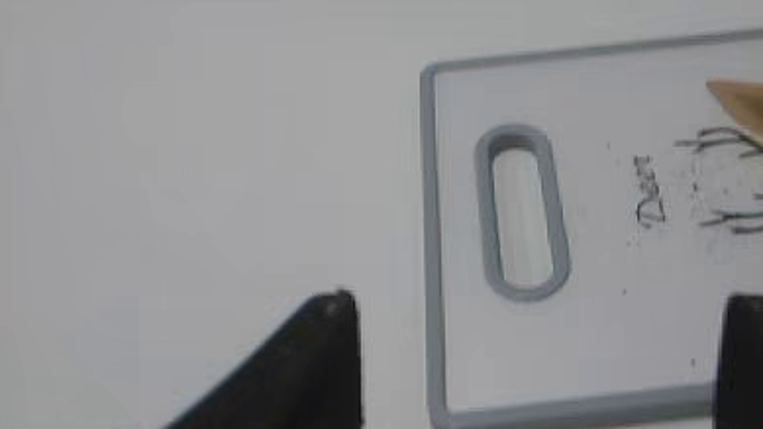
### Which side would I find the cutting board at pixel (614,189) on relative to my fingers, left or right?
right

